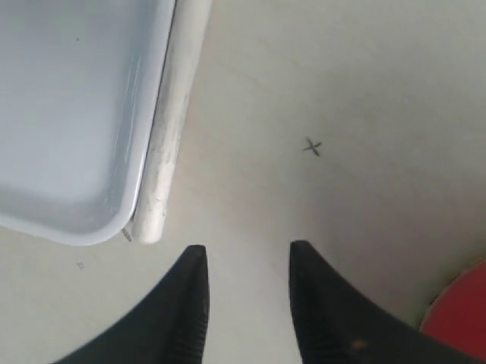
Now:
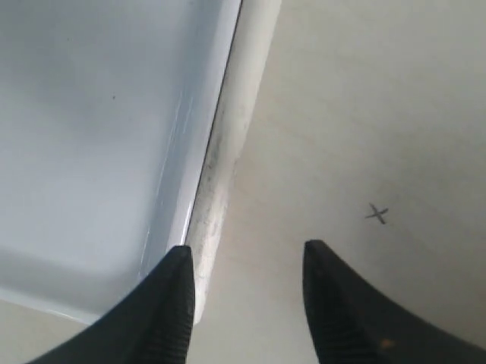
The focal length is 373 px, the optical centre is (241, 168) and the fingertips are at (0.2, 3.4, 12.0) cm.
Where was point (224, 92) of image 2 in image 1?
[173, 33]
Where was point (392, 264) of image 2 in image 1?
[326, 191]
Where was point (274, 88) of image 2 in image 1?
[220, 30]
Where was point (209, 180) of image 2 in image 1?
[163, 112]
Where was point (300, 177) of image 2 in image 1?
[245, 114]
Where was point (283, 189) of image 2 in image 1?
[230, 124]
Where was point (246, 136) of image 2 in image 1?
[195, 72]
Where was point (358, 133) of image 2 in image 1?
[296, 75]
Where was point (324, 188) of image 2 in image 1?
[266, 124]
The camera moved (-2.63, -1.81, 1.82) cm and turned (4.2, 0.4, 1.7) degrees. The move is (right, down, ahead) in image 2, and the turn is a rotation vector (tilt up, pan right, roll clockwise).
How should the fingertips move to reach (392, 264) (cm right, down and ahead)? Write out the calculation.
In image 1: (326, 191)
Lens distortion: small
With the camera's turn undone = (326, 191) rotated by (-4.2, -0.4, -1.7) degrees = (325, 216)
Disparity in x = 325 − 392 = -67 px
Pixels from centre = 325 − 241 = 84 px
Depth = (focal length × move right − pixels from centre × move ahead) / disparity = (373 × (-2.63) − 84 × 1.82) / (-67) = (-980.99 − 152.88) / (-67) = -1133.87 / (-67) = 16.9 cm
Right of the camera = (x − centre x) × depth / focal length = (392 − 241) × 16.9 / 373 = 6.8 cm
Down from the camera = (y − centre y) × depth / focal length = (264 − 168) × 16.9 / 373 = 4.3 cm
From the fingertips = (right, down, depth) − fingertips = (6.8, 4.3, 16.9) − (0.2, 3.4, 12.0) = (6.6, 0.9, 4.9) cm
Between the fingers? no
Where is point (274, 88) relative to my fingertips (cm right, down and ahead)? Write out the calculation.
In image 1: (220, 30)
Lens distortion: small
With the camera's turn undone = (220, 30) rotated by (-4.2, -0.4, -1.7) degrees = (214, 61)
Disparity in x = 214 − 274 = -60 px
Pixels from centre = 214 − 241 = -27 px
Depth = (focal length × move right − pixels from centre × move ahead) / disparity = (373 × (-2.63) − (-27) × 1.82) / (-60) = (-980.99 − (-49.14)) / (-60) = -931.85 / (-60) = 15.5 cm
Right of the camera = (x − centre x) × depth / focal length = (274 − 241) × 15.5 / 373 = 1.4 cm
Down from the camera = (y − centre y) × depth / focal length = (88 − 168) × 15.5 / 373 = -3.3 cm
From the fingertips = (right, down, depth) − fingertips = (1.4, -3.3, 15.5) − (0.2, 3.4, 12.0) = (1.2, -6.7, 3.5) cm
Between the fingers? no
